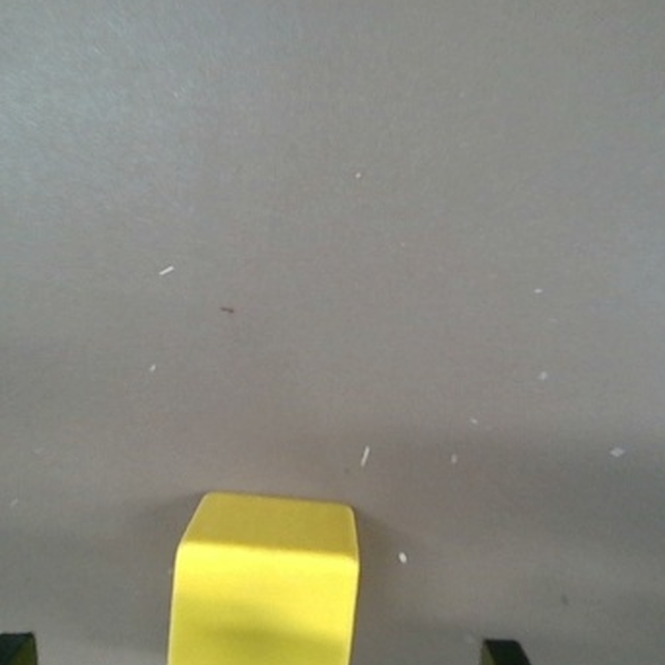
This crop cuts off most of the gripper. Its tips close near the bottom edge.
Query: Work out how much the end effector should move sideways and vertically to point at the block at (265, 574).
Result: Left: 2 mm; up: 4 mm
